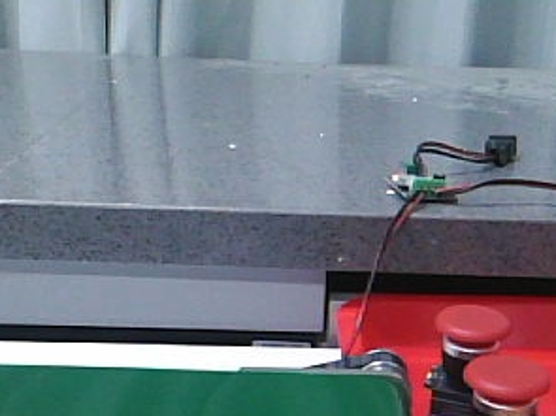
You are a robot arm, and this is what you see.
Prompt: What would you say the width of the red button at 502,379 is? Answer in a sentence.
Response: To grasp the red button at 502,379, the gripper must open about 0.036 m.

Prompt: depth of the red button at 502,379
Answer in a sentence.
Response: Along the camera's viewing axis, the red button at 502,379 is 0.409 m out.

